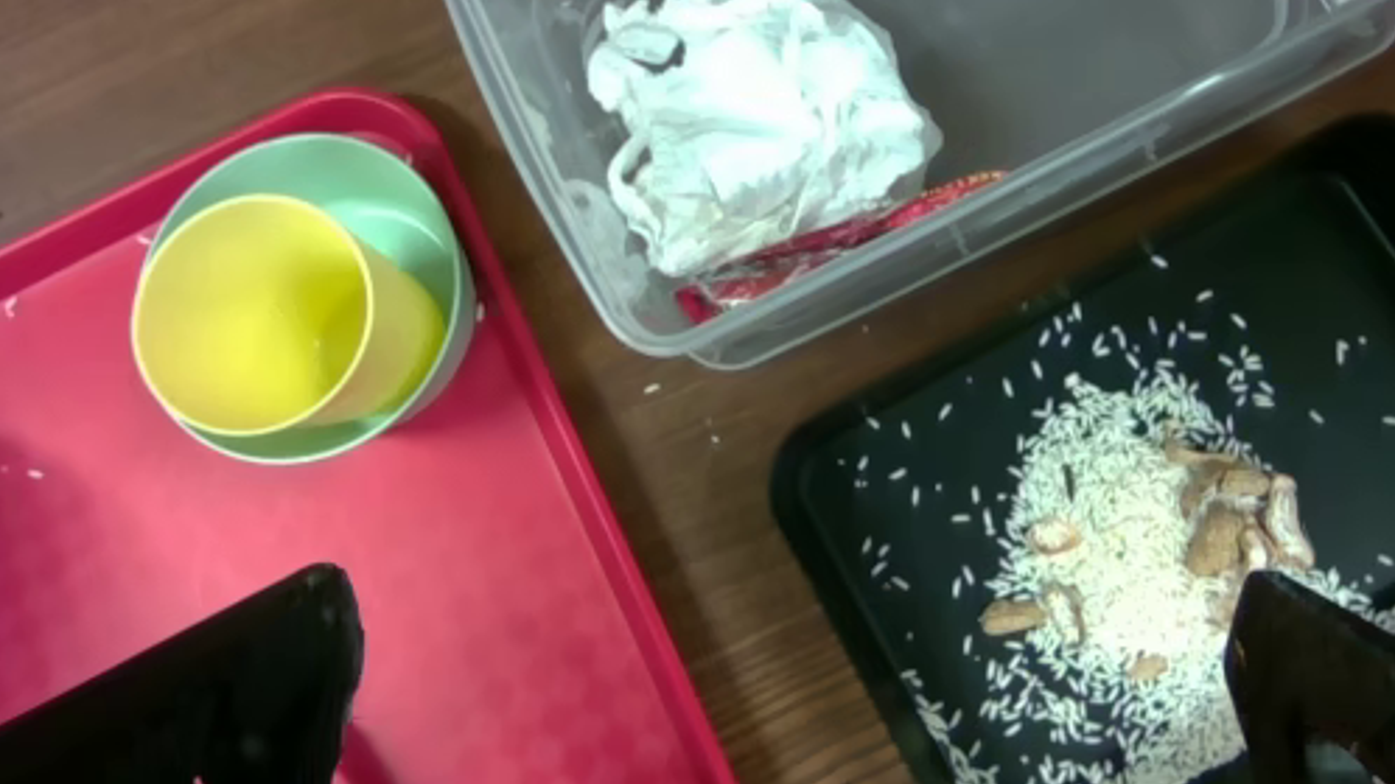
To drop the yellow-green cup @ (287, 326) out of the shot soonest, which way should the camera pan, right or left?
right
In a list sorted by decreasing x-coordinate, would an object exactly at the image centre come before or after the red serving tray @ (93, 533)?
before
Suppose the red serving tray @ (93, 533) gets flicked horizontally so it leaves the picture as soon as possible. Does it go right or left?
left
